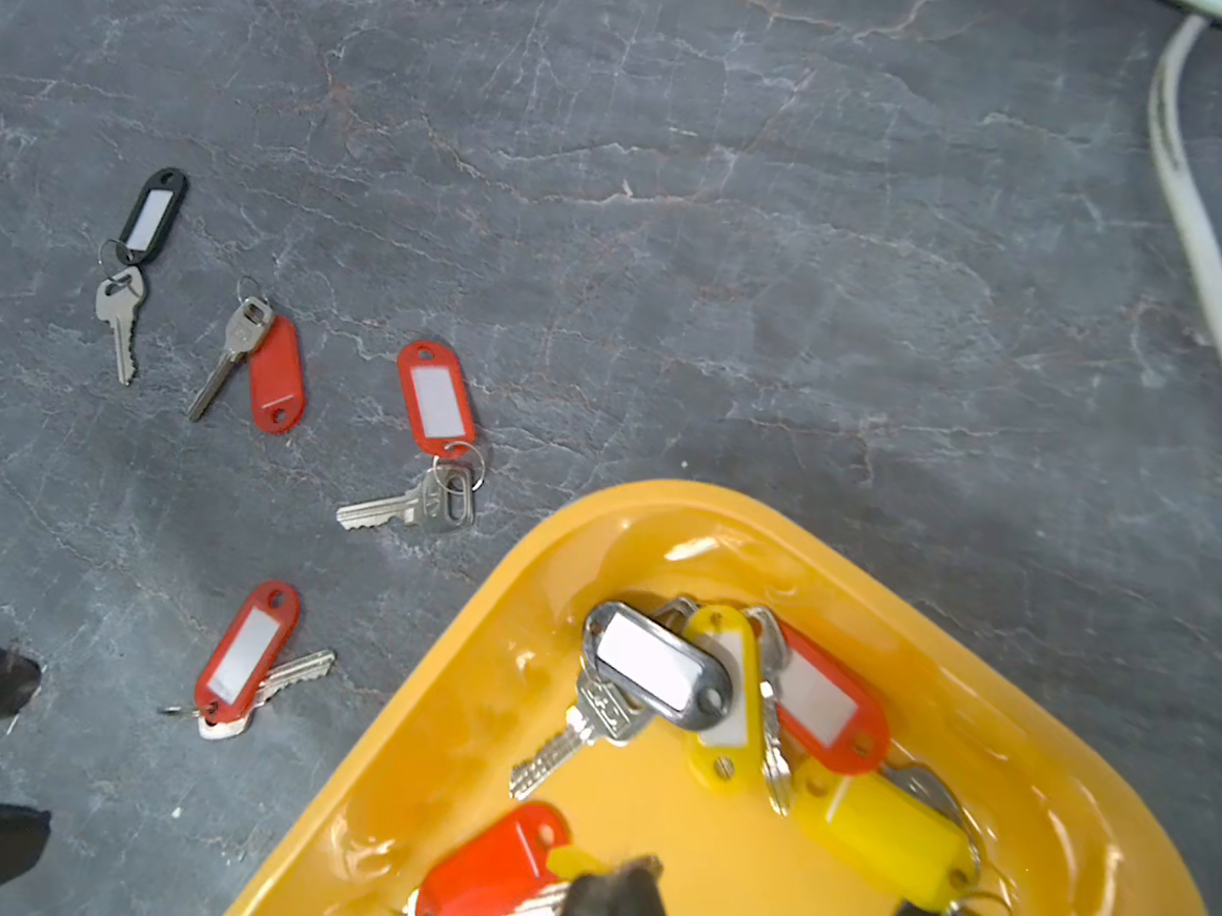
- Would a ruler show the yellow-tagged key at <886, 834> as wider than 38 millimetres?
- no
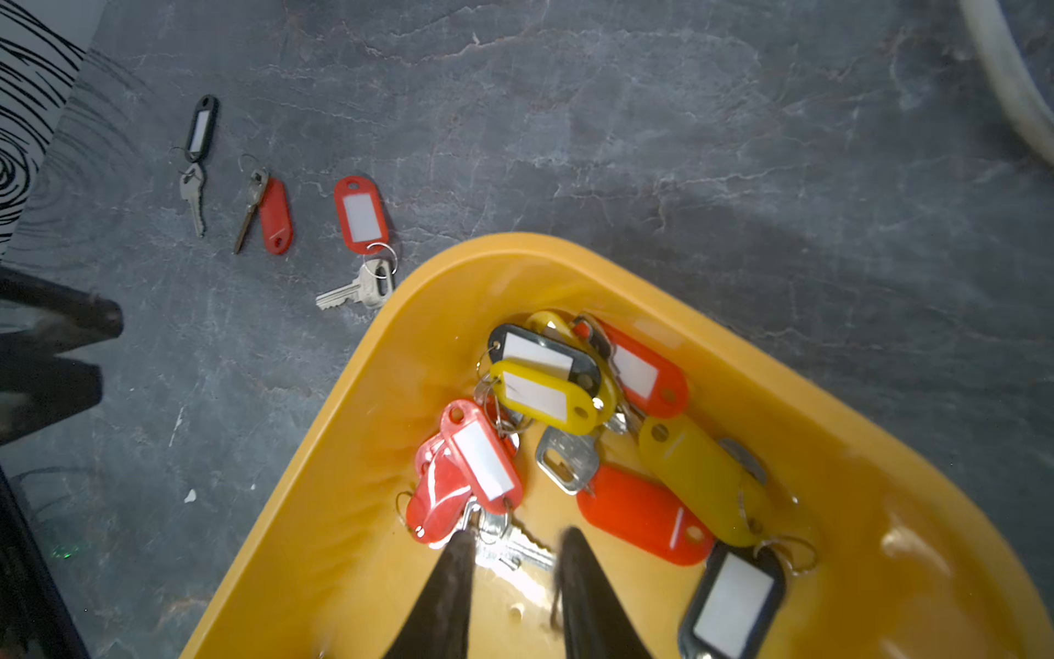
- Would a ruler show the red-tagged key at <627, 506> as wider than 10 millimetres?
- yes
